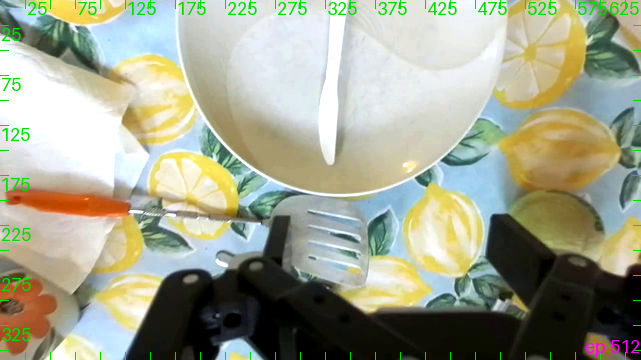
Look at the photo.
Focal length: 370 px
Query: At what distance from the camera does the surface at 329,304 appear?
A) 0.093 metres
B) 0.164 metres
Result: A
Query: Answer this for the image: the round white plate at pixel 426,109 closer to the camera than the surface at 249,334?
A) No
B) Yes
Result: A
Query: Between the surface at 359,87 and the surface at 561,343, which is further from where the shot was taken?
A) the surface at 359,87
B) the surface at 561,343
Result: A
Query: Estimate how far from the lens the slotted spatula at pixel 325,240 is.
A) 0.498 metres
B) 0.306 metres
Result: B
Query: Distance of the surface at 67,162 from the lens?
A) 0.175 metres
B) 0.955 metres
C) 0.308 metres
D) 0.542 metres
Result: C
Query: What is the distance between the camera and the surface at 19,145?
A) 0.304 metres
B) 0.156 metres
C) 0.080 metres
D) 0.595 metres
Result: A
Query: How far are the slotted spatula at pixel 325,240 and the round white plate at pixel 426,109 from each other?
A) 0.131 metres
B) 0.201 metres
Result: A
